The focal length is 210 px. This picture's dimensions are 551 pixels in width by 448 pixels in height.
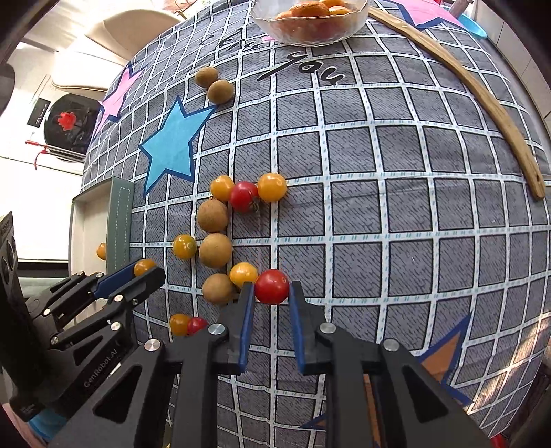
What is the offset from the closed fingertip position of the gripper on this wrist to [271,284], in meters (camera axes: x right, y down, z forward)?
(0.000, -0.009, -0.012)

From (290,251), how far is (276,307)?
0.04 metres

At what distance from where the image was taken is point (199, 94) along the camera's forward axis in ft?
0.66

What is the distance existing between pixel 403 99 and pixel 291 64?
0.11 meters

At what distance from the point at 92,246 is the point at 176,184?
0.23m

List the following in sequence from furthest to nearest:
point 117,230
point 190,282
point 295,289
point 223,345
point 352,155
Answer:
point 117,230 → point 190,282 → point 352,155 → point 295,289 → point 223,345

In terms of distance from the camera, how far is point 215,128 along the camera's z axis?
18.7 centimetres

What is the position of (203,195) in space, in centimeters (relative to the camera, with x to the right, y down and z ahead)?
(-6.1, -3.6, 18.4)

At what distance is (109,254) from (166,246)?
0.269 ft

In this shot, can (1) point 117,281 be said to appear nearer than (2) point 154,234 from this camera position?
Yes

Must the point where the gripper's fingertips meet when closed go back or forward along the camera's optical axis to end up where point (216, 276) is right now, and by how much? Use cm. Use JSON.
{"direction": "forward", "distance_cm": 2.5}

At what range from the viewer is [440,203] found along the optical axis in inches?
4.44

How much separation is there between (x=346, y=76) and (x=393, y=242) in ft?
0.48

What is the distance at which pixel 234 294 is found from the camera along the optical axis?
157 mm

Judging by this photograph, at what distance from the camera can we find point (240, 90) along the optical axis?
18.0 centimetres

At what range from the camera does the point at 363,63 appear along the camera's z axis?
0.13 meters

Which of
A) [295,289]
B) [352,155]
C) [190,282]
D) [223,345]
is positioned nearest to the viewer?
[223,345]

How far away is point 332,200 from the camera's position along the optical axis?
0.14m

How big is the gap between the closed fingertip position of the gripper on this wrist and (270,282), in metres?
0.01

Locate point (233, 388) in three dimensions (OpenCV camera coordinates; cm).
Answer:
(-3.5, 14.5, 16.0)

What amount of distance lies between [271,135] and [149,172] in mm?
158

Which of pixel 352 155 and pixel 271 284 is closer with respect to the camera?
pixel 271 284

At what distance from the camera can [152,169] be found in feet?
0.71

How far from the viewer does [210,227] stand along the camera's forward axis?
156 mm

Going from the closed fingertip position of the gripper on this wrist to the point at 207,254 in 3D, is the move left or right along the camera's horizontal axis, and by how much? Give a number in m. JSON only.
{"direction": "left", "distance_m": 0.048}

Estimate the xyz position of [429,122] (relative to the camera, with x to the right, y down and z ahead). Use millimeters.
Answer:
(125, -88, 114)

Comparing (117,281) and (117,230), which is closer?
(117,281)
